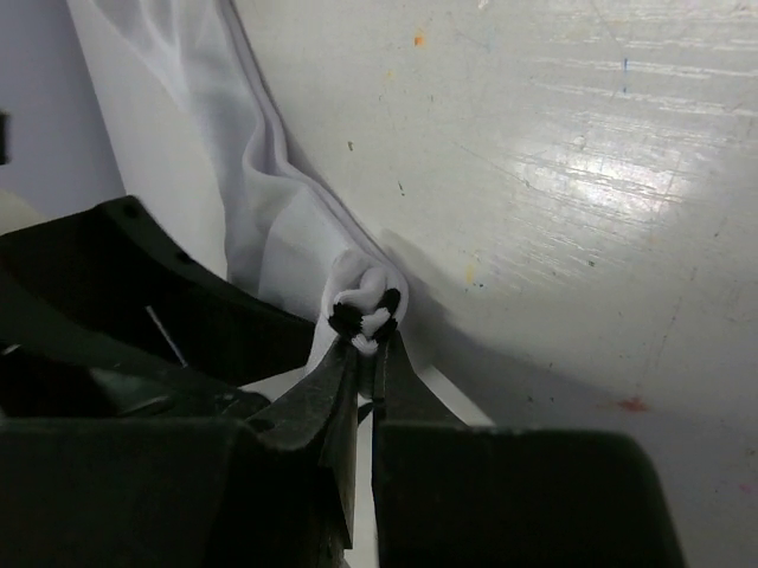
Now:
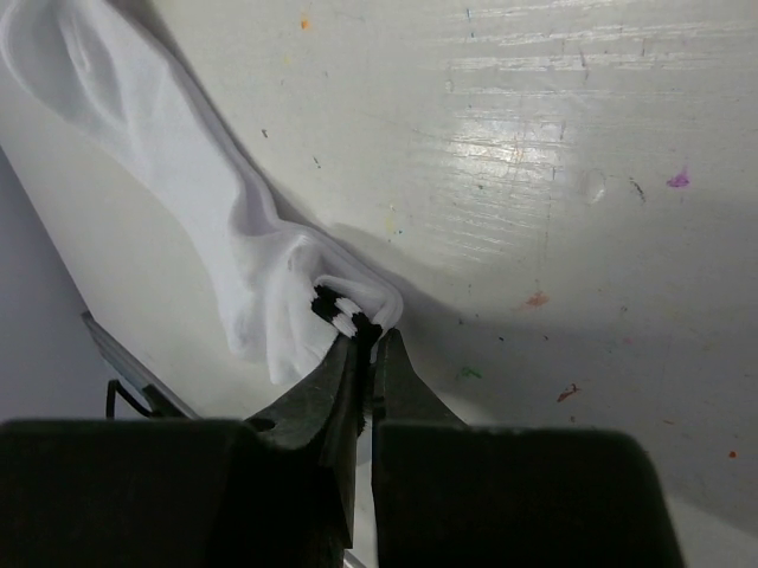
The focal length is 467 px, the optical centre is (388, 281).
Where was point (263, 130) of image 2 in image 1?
[349, 142]
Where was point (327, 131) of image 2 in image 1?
[420, 160]
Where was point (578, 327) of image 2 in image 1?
[680, 451]
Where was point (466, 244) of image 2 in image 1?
[557, 320]
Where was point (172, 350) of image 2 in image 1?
hidden
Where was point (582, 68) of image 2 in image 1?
out of view
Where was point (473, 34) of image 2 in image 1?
[626, 90]
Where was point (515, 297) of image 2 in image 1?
[605, 394]
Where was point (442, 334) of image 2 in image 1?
[505, 403]
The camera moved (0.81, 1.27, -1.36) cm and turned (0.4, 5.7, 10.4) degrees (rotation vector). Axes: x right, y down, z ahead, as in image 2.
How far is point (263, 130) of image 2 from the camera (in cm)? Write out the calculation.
Match in image 1: (349, 142)
Lens distortion: small
With the camera's turn undone = (349, 142) rotated by (-0.4, -5.7, -10.4) degrees = (277, 157)
Shift in y = 157 - 130 = 27 px
Pixels from centre = 157 - 281 = -124 px
Depth = (focal length * move down - pixels from centre * move ahead) / shift = (467 * 1.27 - (-124) * (-1.36)) / 27 = (593.09 - 168.64) / 27 = 424.45 / 27 = 15.7 cm
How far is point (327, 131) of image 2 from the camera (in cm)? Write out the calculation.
Match in image 1: (420, 160)
Lens distortion: small
With the camera's turn undone = (420, 160) rotated by (-0.4, -5.7, -10.4) degrees = (352, 164)
Shift in y = 164 - 131 = 33 px
Pixels from centre = 164 - 281 = -117 px
Depth = (focal length * move down - pixels from centre * move ahead) / shift = (467 * 1.27 - (-117) * (-1.36)) / 33 = (593.09 - 159.12) / 33 = 433.97 / 33 = 13.2 cm
